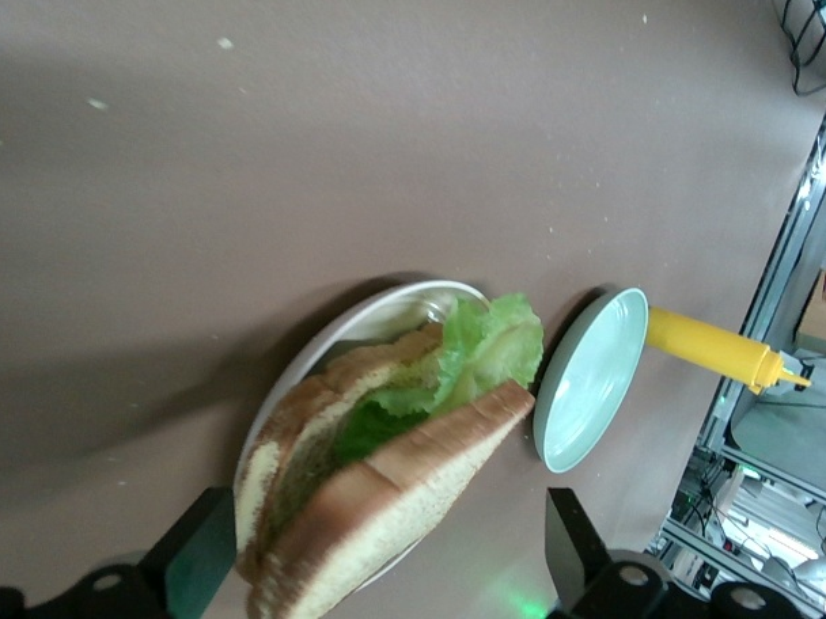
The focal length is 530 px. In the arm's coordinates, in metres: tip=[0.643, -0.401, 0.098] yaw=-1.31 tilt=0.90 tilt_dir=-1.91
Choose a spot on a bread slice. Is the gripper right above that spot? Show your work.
Bread slice: pixel (381, 504)
Spot straight below the gripper: (222, 357)
Gap right in the image ~ 0.008 m
Gap up in the image ~ -0.027 m
Image right, in the arm's axes = (cos(yaw), sin(yaw)) = (cos(-1.31), sin(-1.31)) = (0.258, -0.966)
Image up, in the arm's axes = (-sin(yaw), cos(yaw)) = (0.966, 0.258)
Move = gap right * image right + gap up * image up = 0.008 * (0.258, -0.966) + (-0.027) * (0.966, 0.258) = (-0.024, -0.015) m
New position = tip + move = (0.643, -0.401) + (-0.024, -0.015) = (0.619, -0.416) m
Length of the move = sqrt((-0.024)**2 + (-0.015)**2) = 0.028 m
Lined up (within 0.02 m)? 0.028 >= 0.02, so no
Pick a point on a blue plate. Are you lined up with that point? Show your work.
Blue plate: pixel (591, 368)
Spot straight below the gripper: (222, 357)
Gap right in the image ~ 0.367 m
Gap up in the image ~ -0.220 m
Image right, in the arm's axes = (cos(yaw), sin(yaw)) = (cos(-1.31), sin(-1.31)) = (0.258, -0.966)
Image up, in the arm's axes = (-sin(yaw), cos(yaw)) = (0.966, 0.258)
Move = gap right * image right + gap up * image up = 0.367 * (0.258, -0.966) + (-0.220) * (0.966, 0.258) = (-0.118, -0.411) m
New position = tip + move = (0.643, -0.401) + (-0.118, -0.411) = (0.525, -0.812) m
Length of the move = sqrt((-0.118)**2 + (-0.411)**2) = 0.428 m
Lined up (within 0.02 m)? 0.428 >= 0.02, so no
